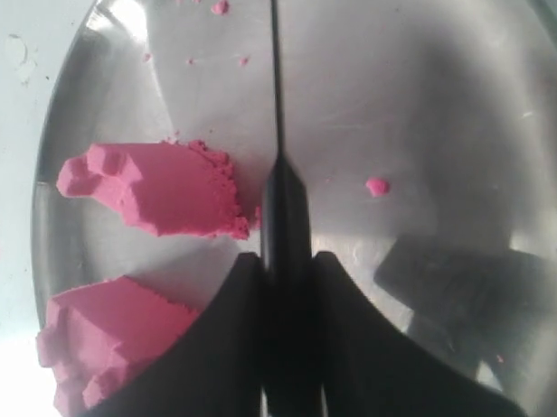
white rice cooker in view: nope
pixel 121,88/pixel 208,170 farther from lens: pixel 121,88
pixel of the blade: 278,100
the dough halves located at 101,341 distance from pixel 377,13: 16.2cm
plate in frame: yep
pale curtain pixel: not in view
